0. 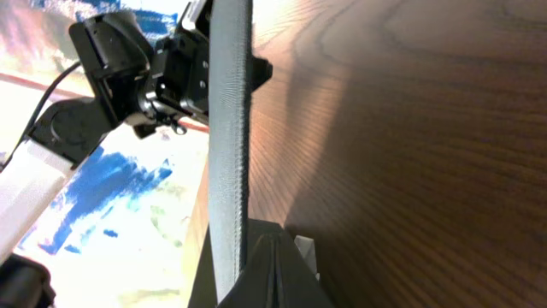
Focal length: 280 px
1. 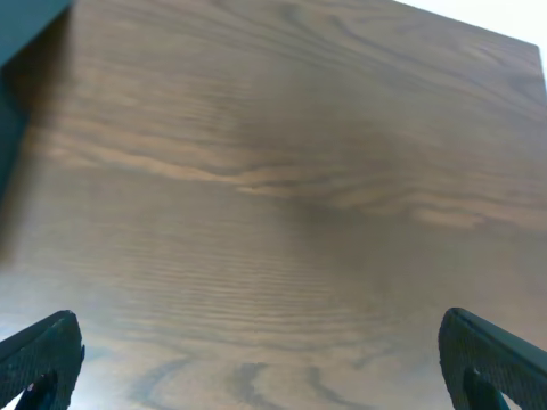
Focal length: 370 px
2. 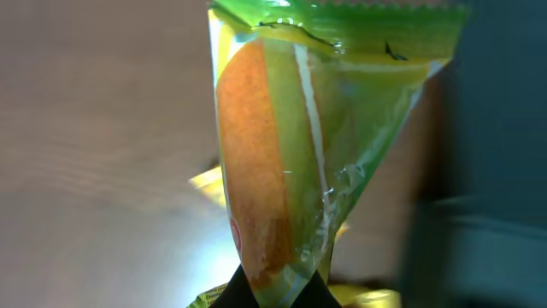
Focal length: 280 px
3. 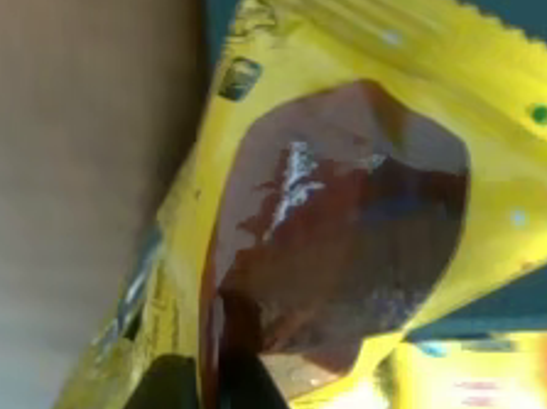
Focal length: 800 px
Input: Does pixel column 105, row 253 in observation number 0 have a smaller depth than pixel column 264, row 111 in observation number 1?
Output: No
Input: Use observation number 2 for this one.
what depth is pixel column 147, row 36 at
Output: About 273 mm
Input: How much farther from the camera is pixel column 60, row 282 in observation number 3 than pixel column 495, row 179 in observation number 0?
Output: 138 mm
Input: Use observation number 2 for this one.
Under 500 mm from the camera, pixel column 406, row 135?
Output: Yes
